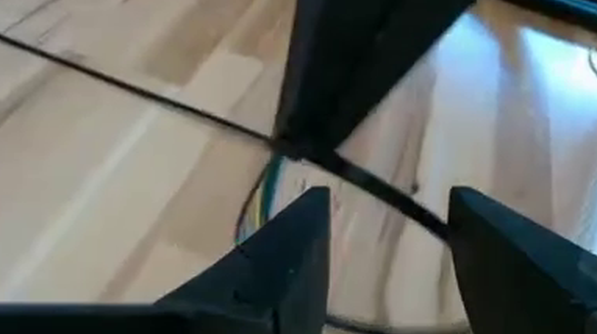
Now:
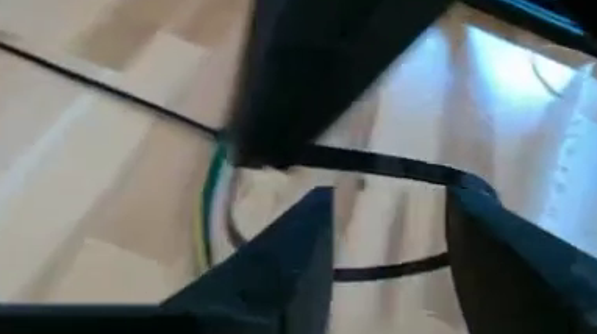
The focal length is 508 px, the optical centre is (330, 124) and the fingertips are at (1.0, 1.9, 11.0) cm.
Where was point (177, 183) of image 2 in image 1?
[239, 189]
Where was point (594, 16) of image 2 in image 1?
out of view
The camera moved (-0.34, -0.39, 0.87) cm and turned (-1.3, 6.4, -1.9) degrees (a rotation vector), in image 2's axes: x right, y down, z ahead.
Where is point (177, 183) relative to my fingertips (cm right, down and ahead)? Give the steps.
Match in image 1: (239, 189)
Lens distortion: small
Without the rotation = (239, 189) rotated by (1.3, -6.4, 1.9) degrees = (177, 175)
Shift in y = 175 − 183 = -8 px, too small to triangulate
Estimated depth ≈ 28.5 cm
Right of the camera = (x − centre x) × depth ÷ focal length = (177 − 330) × 28.5 ÷ 508 = -8.6 cm
Down from the camera = (y − centre y) × depth ÷ focal length = (183 − 124) × 28.5 ÷ 508 = 3.3 cm
Offset = (right, down, depth) − fingertips = (-8.6, 3.3, 28.5) − (1.0, 1.9, 11.0) = (-9.6, 1.4, 17.5) cm
Between the fingers? no
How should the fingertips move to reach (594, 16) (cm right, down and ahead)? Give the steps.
Match in image 1: out of view, so can't triangulate
Estimated depth ≈ 14.6 cm
Right of the camera = (x − centre x) × depth ÷ focal length = (594 − 330) × 14.6 ÷ 508 = 7.6 cm
Down from the camera = (y − centre y) × depth ÷ focal length = (16 − 124) × 14.6 ÷ 508 = -3.1 cm
Offset = (right, down, depth) − fingertips = (7.6, -3.1, 14.6) − (1.0, 1.9, 11.0) = (6.6, -5.0, 3.6) cm
Between the fingers? no
